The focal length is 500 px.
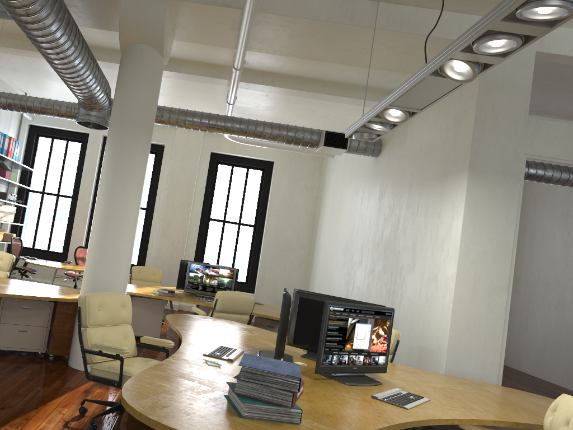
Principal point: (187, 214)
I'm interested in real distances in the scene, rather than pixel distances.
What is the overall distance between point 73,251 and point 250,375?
10185mm

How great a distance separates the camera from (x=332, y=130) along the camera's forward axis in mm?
10495

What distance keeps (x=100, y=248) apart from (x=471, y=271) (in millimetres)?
3925

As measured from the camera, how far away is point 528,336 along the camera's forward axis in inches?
424

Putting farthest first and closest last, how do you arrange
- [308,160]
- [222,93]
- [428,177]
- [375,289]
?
1. [308,160]
2. [222,93]
3. [375,289]
4. [428,177]

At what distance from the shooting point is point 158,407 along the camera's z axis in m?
2.34

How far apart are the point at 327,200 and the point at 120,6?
23.3 feet

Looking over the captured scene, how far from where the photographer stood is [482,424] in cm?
309

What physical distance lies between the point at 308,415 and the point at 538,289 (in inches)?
420

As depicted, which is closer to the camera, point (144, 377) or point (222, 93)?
point (144, 377)

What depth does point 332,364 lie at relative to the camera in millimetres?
3508

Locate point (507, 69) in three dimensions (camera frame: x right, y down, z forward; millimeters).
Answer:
(3389, -1536, 5249)

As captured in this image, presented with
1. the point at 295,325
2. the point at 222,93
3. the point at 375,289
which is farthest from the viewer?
the point at 222,93

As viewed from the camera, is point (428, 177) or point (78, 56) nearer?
point (78, 56)

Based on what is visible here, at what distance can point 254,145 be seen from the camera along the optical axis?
1118 cm

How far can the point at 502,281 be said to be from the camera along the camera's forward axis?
510cm

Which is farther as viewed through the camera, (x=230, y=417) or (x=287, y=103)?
(x=287, y=103)

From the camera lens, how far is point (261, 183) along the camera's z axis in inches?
491

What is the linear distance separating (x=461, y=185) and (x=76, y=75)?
455 centimetres

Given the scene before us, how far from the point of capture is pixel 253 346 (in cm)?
437

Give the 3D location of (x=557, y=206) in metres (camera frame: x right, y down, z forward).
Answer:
(7.83, -0.18, 10.50)

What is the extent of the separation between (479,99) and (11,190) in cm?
1030

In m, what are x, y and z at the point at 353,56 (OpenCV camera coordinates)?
(2.03, -1.94, 6.08)
